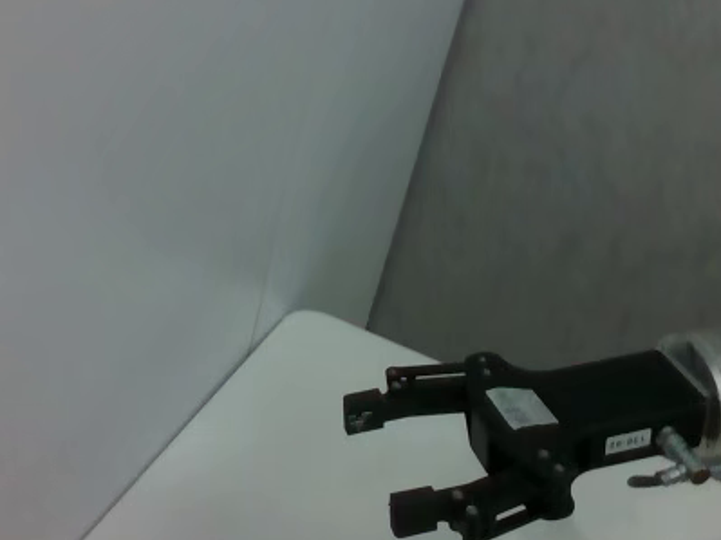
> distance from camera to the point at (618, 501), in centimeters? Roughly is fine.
75 centimeters
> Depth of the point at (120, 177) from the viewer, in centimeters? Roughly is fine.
48 centimeters
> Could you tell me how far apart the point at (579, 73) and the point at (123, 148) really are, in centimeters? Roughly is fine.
64 centimeters
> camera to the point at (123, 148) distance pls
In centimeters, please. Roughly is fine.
48 centimeters
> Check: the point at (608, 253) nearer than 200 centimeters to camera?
Yes
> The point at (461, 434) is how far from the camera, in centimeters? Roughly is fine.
77 centimeters
